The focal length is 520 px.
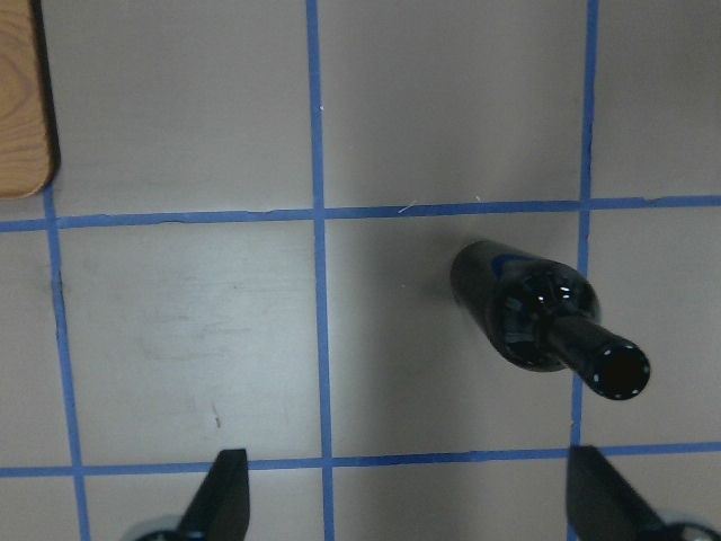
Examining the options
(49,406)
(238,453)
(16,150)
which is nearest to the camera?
(238,453)

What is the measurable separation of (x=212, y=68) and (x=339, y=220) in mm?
171

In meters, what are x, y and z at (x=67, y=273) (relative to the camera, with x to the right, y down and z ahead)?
(-0.273, 0.003, 0.475)

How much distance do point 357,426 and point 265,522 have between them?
0.443 ft

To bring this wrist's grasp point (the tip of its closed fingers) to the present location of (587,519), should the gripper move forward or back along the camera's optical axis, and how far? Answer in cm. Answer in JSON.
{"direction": "back", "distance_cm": 2.8}

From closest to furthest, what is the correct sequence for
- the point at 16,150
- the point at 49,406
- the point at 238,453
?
1. the point at 238,453
2. the point at 16,150
3. the point at 49,406

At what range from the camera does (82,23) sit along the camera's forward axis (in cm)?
44.4

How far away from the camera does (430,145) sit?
0.46 m

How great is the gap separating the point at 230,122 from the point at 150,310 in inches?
7.36

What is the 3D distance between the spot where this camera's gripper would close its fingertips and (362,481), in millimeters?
379

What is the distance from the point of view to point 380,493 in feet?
1.68

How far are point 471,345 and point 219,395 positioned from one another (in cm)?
24.3

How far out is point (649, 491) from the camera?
0.52m

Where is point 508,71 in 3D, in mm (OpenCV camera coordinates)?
(125, -173, 455)

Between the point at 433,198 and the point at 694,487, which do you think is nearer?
the point at 433,198

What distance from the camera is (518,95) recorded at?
18.03 inches

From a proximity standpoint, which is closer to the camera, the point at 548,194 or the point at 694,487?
the point at 548,194

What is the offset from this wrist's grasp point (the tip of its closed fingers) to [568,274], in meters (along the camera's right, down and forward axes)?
(0.113, -0.055, 0.161)

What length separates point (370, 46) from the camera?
45.0 centimetres

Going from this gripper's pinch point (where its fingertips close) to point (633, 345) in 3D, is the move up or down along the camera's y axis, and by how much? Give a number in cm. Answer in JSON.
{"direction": "up", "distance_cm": 2.4}

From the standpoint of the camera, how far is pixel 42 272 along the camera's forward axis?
0.47m

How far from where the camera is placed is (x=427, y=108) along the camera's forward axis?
0.46m

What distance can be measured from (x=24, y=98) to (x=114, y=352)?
0.24 meters

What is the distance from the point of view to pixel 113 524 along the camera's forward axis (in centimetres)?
51.2

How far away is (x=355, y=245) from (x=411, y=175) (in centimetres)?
8.1

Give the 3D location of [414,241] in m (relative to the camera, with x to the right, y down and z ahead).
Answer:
(0.044, -0.025, 0.476)
